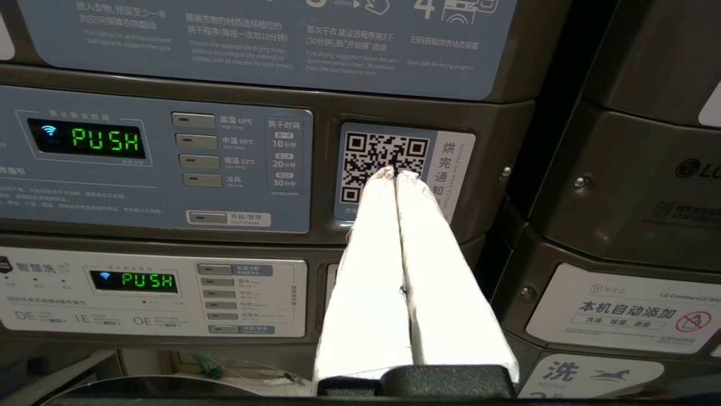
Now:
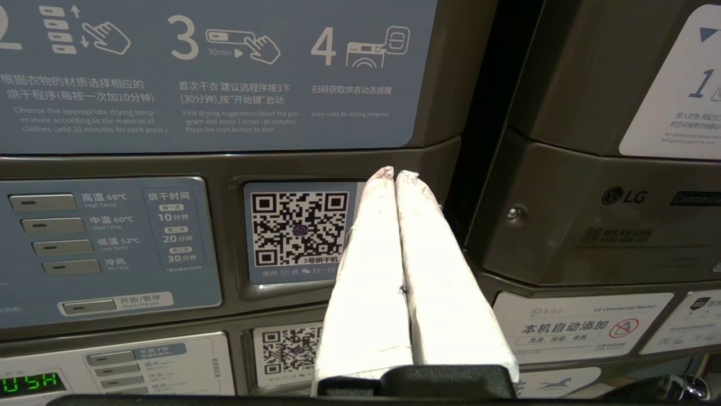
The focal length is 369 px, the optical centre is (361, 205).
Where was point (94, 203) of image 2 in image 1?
[228, 125]
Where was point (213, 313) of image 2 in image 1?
[300, 240]
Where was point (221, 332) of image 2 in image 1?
[302, 261]
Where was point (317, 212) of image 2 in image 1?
[400, 156]
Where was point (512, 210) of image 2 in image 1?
[580, 179]
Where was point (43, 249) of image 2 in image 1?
[185, 161]
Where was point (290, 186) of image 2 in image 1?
[381, 128]
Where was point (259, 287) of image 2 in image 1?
[340, 223]
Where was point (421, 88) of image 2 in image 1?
[504, 46]
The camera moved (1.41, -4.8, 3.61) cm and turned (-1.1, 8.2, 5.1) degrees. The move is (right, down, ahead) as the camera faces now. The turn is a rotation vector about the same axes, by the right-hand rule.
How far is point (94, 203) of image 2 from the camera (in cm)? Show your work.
Same point in image 1: (228, 125)
Lens distortion: small
With the camera's turn undone = (228, 125) rotated by (1.1, -8.2, -5.1) degrees = (156, 127)
Disparity in y = 127 - 203 = -76 px
Pixels from centre = 127 - 205 = -78 px
Depth = (focal length × move down - pixels from centre × move ahead) / disparity = (369 × (-4.8) - (-78) × 3.61) / (-76) = (-1771.2 - (-281.58)) / (-76) = -1489.62 / (-76) = 19.6 cm
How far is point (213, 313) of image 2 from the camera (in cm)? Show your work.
Same point in image 1: (300, 240)
Lens distortion: small
With the camera's turn undone = (300, 240) rotated by (1.1, -8.2, -5.1) degrees = (247, 242)
Disparity in y = 242 - 313 = -71 px
Pixels from centre = 242 - 205 = 37 px
Depth = (focal length × move down - pixels from centre × move ahead) / disparity = (369 × (-4.8) - 37 × 3.61) / (-71) = (-1771.2 - 133.57) / (-71) = -1904.77 / (-71) = 26.8 cm
